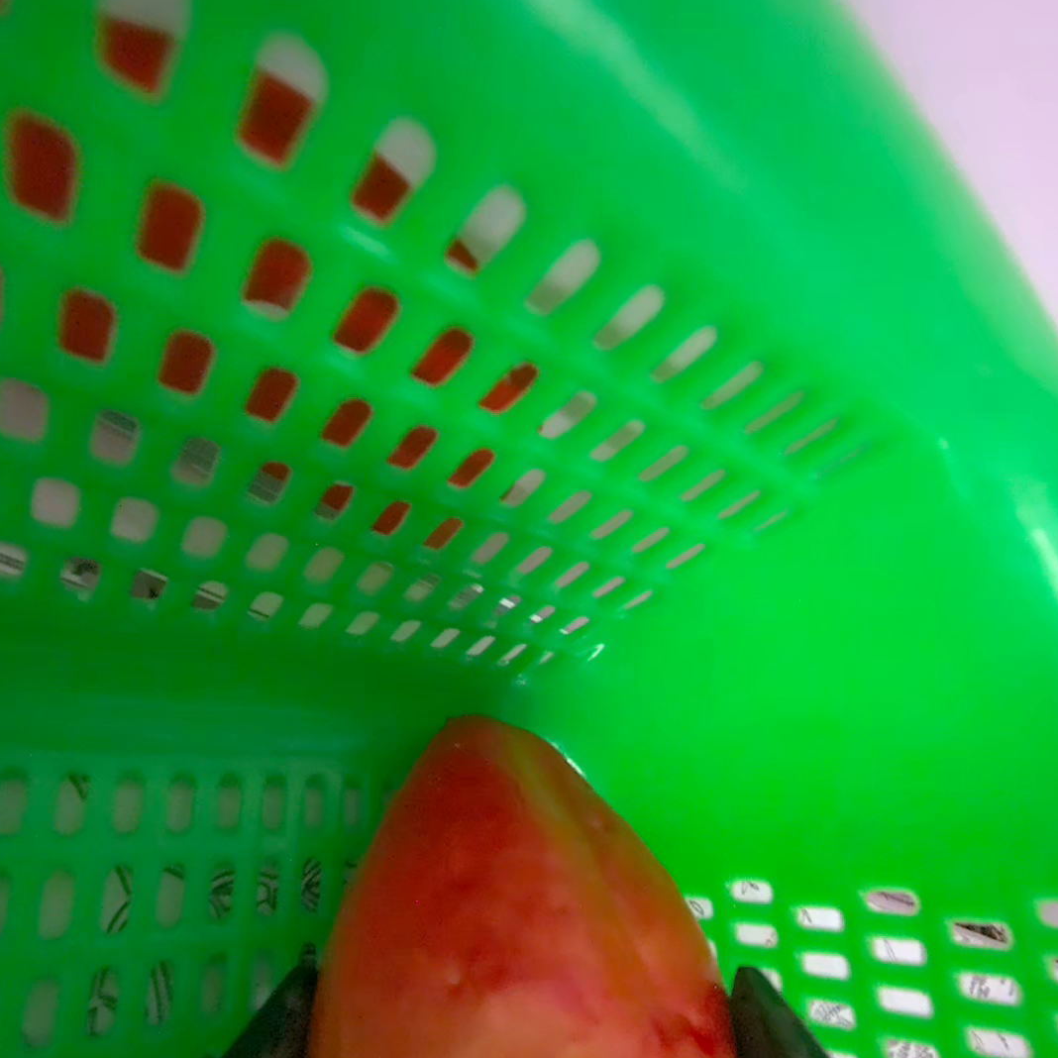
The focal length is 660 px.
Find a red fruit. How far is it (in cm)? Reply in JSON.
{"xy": [518, 1022], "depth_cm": 7.1}
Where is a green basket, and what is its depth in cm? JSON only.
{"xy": [228, 390], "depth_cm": 6.0}
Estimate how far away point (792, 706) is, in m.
0.10
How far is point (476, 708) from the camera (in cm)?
11.9
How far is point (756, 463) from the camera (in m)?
0.08
